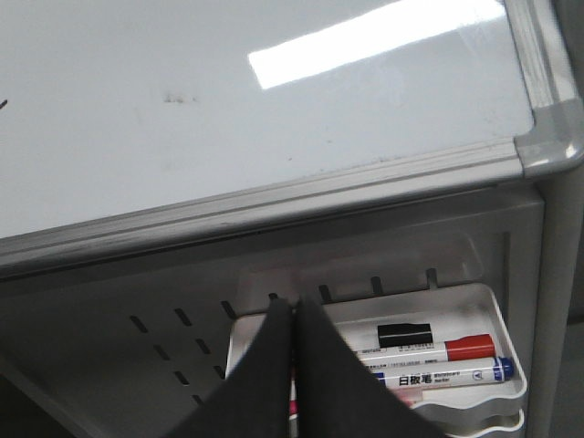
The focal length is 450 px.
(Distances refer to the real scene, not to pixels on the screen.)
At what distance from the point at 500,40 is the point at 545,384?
12.29 inches

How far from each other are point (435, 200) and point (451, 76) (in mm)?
62

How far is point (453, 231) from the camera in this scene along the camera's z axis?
0.972 feet

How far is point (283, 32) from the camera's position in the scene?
0.242 meters

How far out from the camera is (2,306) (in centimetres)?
35.6

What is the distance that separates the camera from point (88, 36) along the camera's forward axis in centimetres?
26.6

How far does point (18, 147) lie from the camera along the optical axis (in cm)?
26.8

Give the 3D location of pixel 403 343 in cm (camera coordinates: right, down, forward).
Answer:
(7.8, 9.7, 32.6)

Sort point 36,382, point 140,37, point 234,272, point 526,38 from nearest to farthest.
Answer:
point 526,38
point 140,37
point 234,272
point 36,382

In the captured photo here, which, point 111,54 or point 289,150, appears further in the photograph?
point 111,54

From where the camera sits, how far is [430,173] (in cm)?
21.8

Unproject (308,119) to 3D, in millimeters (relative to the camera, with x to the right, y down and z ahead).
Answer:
(7, -47, 235)

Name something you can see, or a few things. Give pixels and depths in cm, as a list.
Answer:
- whiteboard [138,119]: 25.5 cm
- blue-capped marker [447,374]: 30.3 cm
- red-capped marker [429,350]: 31.7 cm
- small white tray [488,315]: 32.3 cm

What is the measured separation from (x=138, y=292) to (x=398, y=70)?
0.250 metres

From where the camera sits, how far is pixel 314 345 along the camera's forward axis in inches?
3.47

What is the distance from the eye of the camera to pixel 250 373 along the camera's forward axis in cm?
7.9

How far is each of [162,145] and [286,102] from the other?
74mm

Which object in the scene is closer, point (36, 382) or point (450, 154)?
point (450, 154)
